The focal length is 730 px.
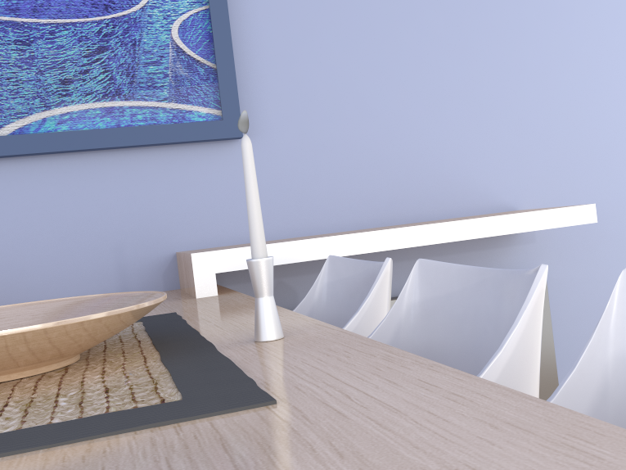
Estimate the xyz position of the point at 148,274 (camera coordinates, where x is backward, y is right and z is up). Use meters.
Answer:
(-2.39, -0.54, -0.13)

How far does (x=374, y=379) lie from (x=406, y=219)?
6.30ft

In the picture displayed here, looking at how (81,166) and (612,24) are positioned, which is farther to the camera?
(612,24)

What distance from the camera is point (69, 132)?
2260mm

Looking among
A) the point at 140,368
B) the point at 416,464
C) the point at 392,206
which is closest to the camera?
the point at 416,464

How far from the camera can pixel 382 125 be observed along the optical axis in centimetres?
261

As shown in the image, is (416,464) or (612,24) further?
(612,24)

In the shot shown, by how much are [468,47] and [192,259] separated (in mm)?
1405

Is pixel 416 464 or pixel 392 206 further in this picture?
pixel 392 206

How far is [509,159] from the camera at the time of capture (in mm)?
2752

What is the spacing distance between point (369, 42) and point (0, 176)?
1.32 meters

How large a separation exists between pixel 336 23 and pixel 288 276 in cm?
91

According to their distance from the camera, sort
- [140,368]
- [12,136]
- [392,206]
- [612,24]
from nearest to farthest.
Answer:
[140,368] → [12,136] → [392,206] → [612,24]

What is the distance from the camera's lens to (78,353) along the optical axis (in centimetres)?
105

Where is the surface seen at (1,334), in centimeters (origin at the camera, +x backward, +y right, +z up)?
(-86, -36, -12)

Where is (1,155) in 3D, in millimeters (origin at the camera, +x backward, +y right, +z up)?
(-2209, -938, 238)

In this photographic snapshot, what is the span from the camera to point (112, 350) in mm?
1165

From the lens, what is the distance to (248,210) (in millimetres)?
1092

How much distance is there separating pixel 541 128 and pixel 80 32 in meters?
1.71

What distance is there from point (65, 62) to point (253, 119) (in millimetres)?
622

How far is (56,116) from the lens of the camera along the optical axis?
2.25 meters

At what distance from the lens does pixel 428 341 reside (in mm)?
1363

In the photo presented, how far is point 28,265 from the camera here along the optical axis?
229cm
